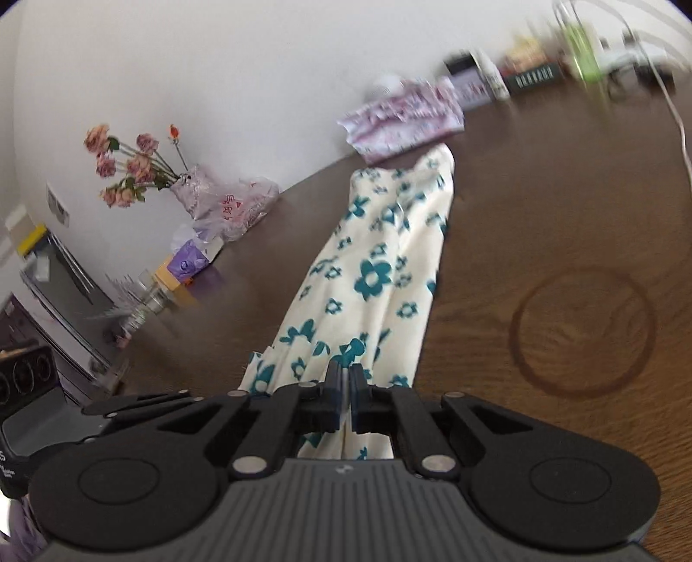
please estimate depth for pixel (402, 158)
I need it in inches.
18.1 in

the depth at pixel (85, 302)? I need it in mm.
2403 mm

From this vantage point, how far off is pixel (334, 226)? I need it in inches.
16.0 in

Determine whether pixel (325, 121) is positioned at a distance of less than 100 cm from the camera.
yes

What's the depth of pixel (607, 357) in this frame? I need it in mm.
101 mm

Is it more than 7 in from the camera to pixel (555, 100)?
yes

